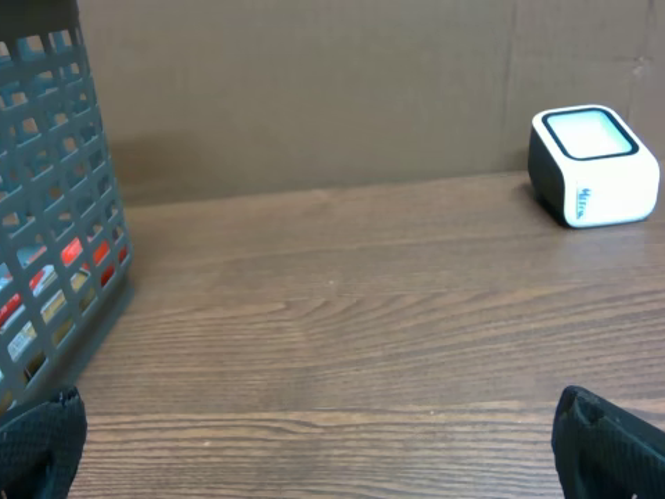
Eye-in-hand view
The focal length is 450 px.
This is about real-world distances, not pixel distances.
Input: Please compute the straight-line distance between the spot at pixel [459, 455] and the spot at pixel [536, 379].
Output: Approx. 3.2 in.
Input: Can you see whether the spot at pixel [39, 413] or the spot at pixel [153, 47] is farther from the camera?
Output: The spot at pixel [153, 47].
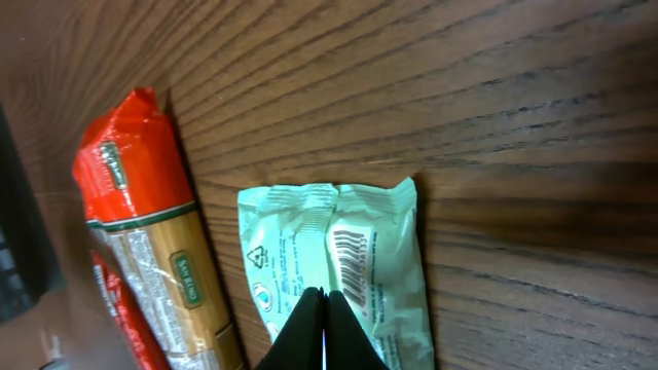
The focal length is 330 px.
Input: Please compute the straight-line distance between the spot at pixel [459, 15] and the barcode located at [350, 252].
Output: Approx. 2.9 in.
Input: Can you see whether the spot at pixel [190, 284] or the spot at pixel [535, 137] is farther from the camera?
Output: The spot at pixel [190, 284].
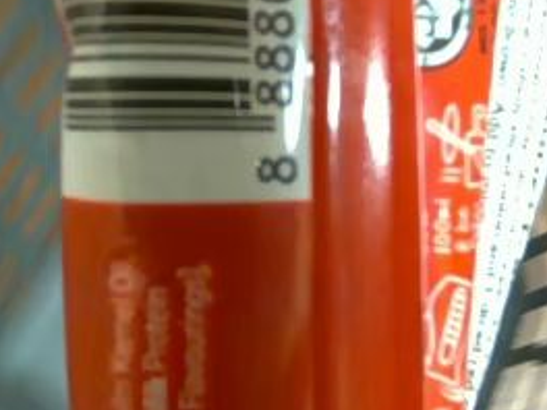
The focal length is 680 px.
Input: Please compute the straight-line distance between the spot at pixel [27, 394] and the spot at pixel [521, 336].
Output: Approx. 9.6 in.
